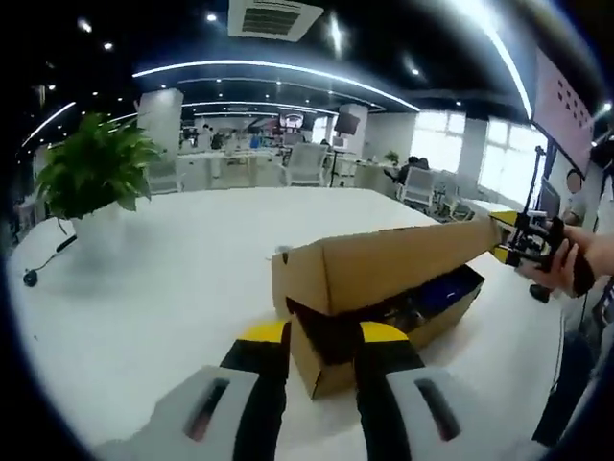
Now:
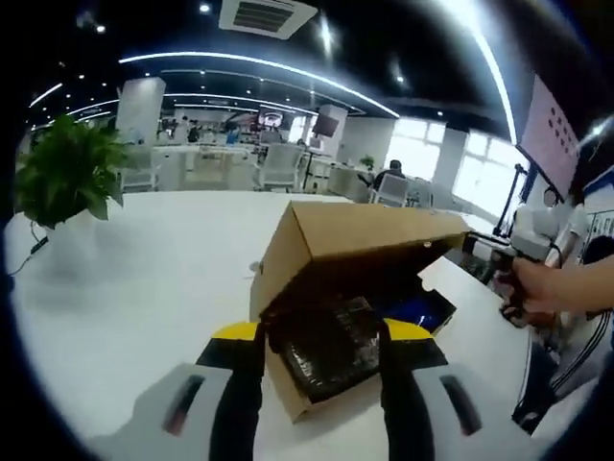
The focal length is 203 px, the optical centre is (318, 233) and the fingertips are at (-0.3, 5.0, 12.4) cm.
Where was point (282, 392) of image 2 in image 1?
[303, 368]
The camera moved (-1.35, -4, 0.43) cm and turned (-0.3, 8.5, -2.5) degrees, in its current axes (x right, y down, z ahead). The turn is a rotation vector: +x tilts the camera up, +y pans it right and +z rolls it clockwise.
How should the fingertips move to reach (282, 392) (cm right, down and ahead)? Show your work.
Match in image 1: (303, 368)
Lens distortion: too large to triangulate
Depth by eye ≈ 17.8 cm
Right of the camera ≈ -4.2 cm
Down from the camera ≈ 18.3 cm
Offset = (right, down, depth) - fingertips = (-4.2, 18.3, 17.8) - (-0.3, 5.0, 12.4) = (-3.9, 13.3, 5.4) cm
Between the fingers? no
